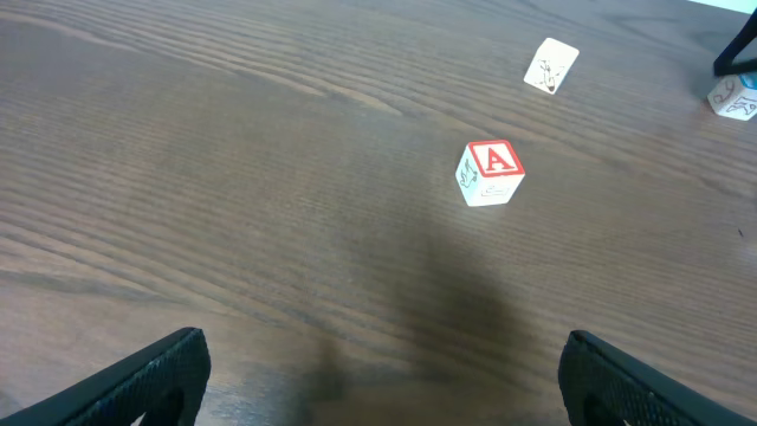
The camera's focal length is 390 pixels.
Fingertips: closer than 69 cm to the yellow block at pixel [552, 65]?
yes
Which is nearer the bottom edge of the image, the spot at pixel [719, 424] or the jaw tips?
the spot at pixel [719, 424]
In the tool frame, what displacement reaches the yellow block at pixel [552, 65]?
14.5 cm to the right, 4.3 cm up and 27.4 cm forward
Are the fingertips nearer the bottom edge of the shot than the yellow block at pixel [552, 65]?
yes
